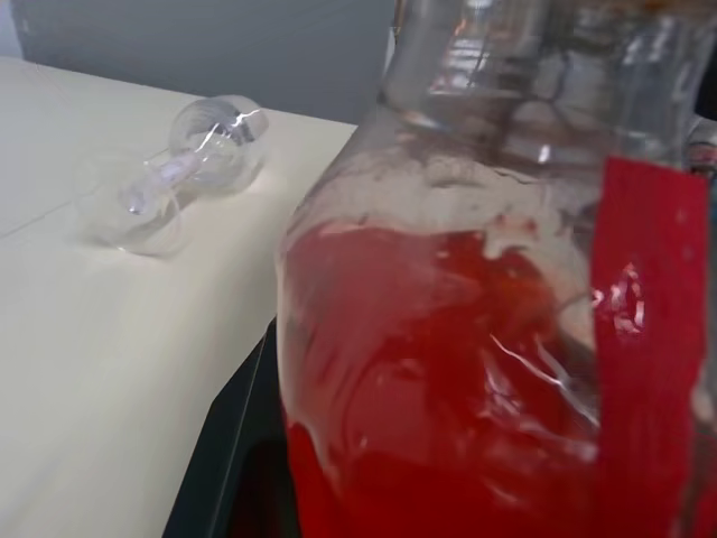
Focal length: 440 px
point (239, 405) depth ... 0.068 m
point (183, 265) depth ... 0.271 m
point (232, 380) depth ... 0.076 m
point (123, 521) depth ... 0.147 m
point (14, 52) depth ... 0.631 m
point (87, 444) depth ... 0.166 m
